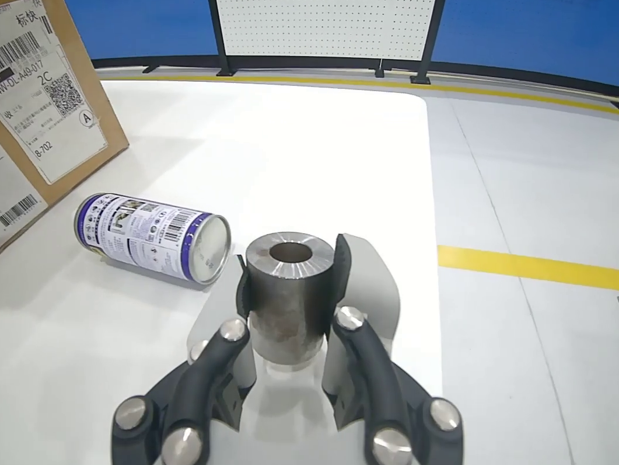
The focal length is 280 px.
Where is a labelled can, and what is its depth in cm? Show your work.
Location: (151, 238)
Endpoints: (144, 269), (160, 203)
Apparent span = sqrt((160 - 144)^2 + (269 - 203)^2) = 68 px
Physical span ≈ 4.2 cm
Depth = focal length * physical span / apparent span = 280 * 4.2 / 68 = 17.3 cm
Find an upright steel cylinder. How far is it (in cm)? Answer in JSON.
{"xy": [285, 305], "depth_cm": 10.7}
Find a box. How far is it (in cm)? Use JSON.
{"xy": [5, 111], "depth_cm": 19.4}
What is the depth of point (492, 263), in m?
0.92
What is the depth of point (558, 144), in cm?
142.7
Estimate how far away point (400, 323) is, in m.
0.17
